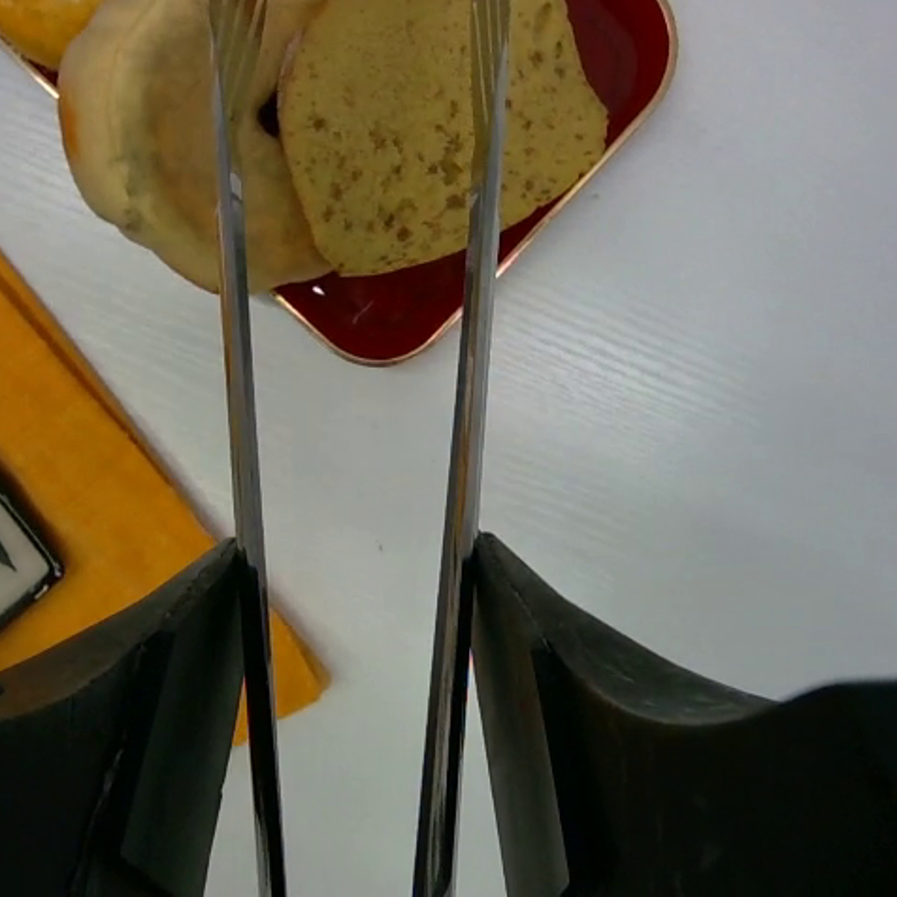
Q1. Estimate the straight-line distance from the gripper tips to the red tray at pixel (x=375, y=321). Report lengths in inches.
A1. Around 5.9 in

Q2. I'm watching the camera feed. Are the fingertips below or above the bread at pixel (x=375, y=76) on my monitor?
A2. Below

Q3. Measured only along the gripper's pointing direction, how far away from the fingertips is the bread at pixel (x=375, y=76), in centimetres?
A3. Around 14.7 cm

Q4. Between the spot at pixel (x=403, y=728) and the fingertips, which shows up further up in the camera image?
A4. The fingertips

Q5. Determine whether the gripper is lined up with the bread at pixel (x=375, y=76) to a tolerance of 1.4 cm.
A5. Nope

